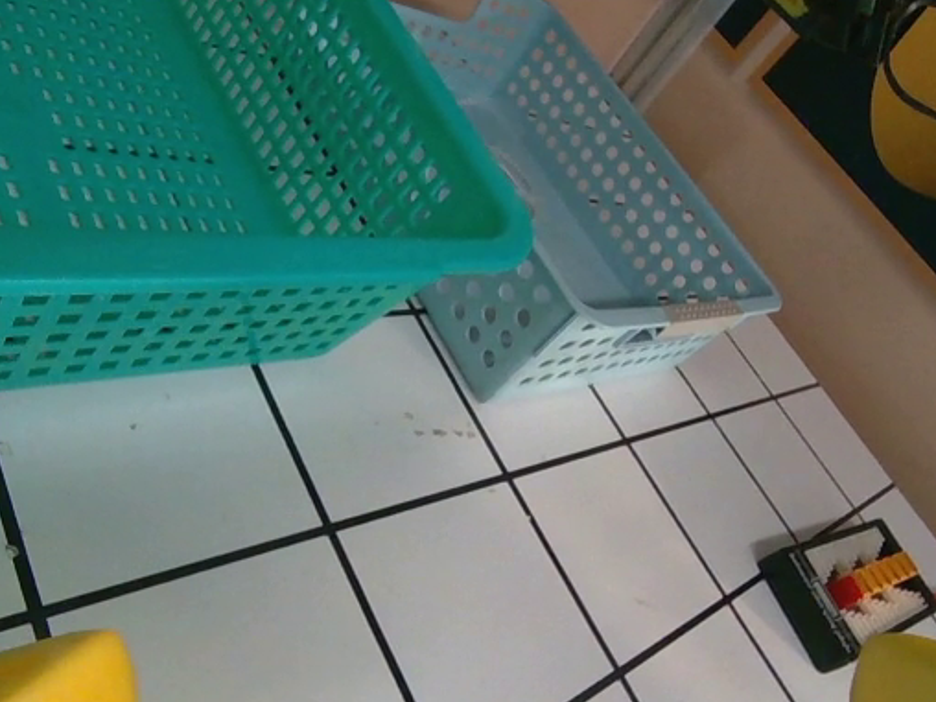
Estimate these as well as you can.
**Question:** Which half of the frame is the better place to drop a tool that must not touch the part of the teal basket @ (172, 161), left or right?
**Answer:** right

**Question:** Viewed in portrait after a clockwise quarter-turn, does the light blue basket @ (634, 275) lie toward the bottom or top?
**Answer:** bottom

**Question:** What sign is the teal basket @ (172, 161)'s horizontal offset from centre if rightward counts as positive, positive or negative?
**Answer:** negative

